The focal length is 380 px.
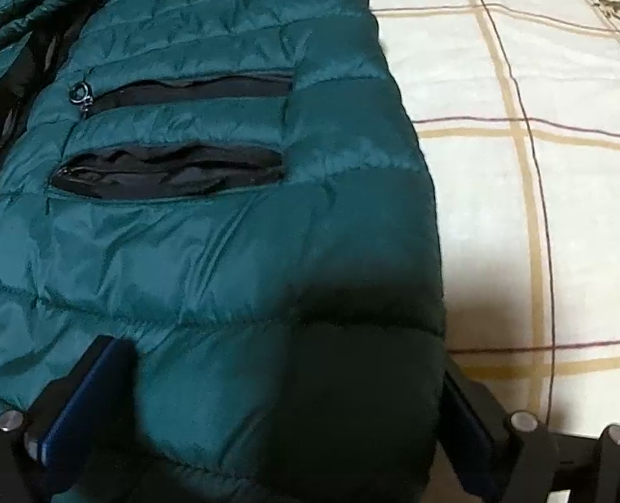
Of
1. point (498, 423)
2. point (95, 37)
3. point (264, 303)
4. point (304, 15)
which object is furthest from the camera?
point (95, 37)

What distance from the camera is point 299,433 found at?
7.9 centimetres

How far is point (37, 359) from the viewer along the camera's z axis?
108mm

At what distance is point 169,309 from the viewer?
0.350 feet

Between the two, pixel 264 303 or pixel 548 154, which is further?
pixel 548 154

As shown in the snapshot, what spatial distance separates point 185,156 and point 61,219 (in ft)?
0.192

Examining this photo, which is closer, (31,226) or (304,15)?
(31,226)

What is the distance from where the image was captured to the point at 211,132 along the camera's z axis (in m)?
0.135

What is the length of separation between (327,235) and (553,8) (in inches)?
9.28

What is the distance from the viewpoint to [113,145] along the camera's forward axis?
0.471 feet

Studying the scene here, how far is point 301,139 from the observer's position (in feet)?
0.405

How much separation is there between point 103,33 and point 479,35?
230 mm

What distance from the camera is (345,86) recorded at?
131 millimetres

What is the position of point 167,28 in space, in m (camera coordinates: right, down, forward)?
(-0.077, -0.125, 0.176)

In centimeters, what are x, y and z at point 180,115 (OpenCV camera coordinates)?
(-5.2, -5.5, 14.1)

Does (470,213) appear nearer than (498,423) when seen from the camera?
No

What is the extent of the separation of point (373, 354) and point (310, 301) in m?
0.020

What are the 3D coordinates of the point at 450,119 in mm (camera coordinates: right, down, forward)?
(62, -56, 151)

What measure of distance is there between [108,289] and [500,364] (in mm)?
133

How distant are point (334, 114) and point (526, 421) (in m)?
0.109

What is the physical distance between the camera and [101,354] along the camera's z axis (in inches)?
3.56

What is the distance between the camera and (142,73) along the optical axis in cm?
16.1

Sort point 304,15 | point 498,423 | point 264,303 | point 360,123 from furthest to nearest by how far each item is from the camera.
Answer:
1. point 304,15
2. point 360,123
3. point 264,303
4. point 498,423
